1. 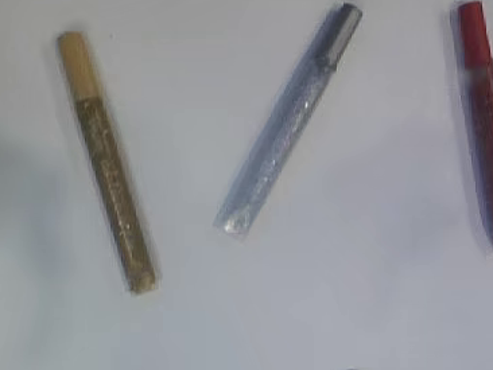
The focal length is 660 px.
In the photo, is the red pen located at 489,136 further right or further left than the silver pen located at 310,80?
right
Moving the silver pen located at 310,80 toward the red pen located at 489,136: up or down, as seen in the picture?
down
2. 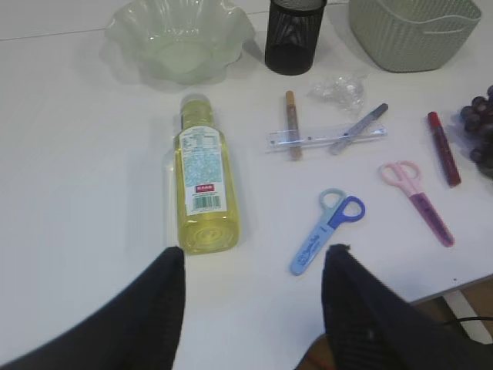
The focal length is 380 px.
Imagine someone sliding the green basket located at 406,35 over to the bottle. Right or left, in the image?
left
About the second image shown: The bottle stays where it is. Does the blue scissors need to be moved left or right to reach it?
left
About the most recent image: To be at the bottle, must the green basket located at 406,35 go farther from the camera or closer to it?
closer
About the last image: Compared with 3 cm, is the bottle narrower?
No.
